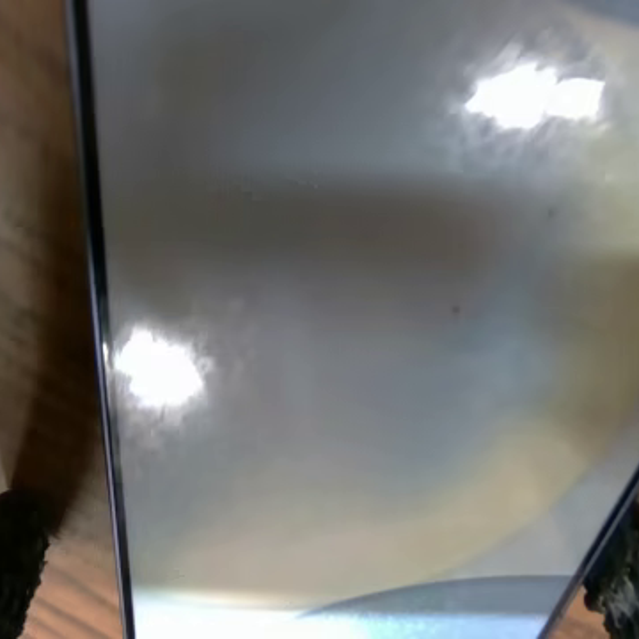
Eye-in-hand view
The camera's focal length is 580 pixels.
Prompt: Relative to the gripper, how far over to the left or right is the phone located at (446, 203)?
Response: right 1.6 centimeters

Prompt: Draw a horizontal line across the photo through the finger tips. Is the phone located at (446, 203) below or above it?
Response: above

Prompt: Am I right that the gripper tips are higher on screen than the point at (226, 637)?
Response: yes

